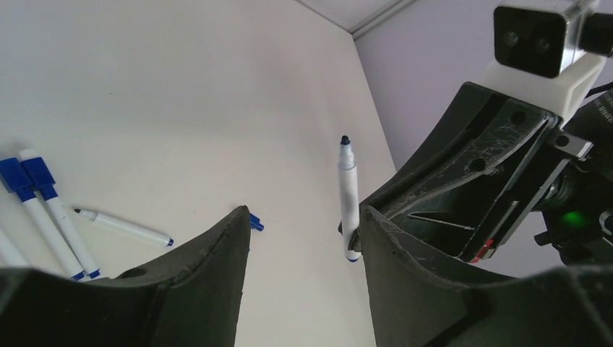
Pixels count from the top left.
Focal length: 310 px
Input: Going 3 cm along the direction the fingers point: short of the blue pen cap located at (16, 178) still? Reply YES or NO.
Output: YES
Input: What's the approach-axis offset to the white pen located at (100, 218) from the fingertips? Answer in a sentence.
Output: In the pointing direction, the distance still to close between the jaws and the white pen located at (100, 218) is 5.8 cm.
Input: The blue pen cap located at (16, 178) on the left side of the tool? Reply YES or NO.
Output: YES
